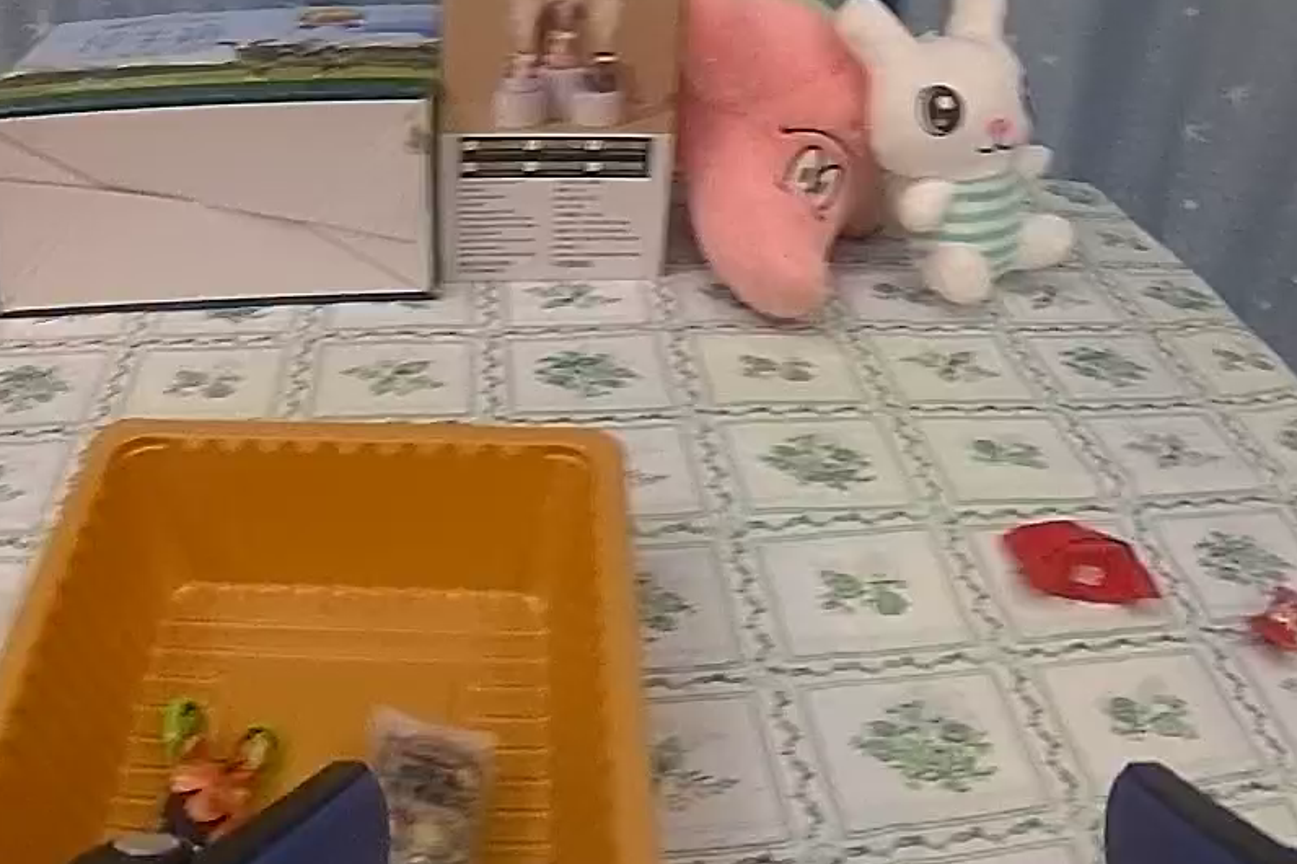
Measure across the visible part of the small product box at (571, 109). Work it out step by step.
Physical span ≈ 13.3 cm
Edge pixels: (442, 109), (675, 109)
Apparent span = 675 − 442 = 233 px
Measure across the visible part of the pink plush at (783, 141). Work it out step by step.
Physical span ≈ 11.5 cm
Edge pixels: (680, 141), (867, 141)
Apparent span = 867 − 680 = 187 px
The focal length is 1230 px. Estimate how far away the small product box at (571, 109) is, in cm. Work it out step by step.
Depth = focal length × physical span / apparent span = 1230 × 13.3 / 233 = 70.2 cm
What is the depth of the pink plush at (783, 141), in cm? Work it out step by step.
Depth = focal length × physical span / apparent span = 1230 × 11.5 / 187 = 75.6 cm
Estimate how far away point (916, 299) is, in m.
0.753
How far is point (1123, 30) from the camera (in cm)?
92.3
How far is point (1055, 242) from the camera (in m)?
0.768
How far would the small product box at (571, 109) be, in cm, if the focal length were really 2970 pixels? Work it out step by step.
Depth = focal length × physical span / apparent span = 2970 × 13.3 / 233 = 169.5 cm
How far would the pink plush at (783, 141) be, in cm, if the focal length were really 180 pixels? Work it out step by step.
Depth = focal length × physical span / apparent span = 180 × 11.5 / 187 = 11.1 cm
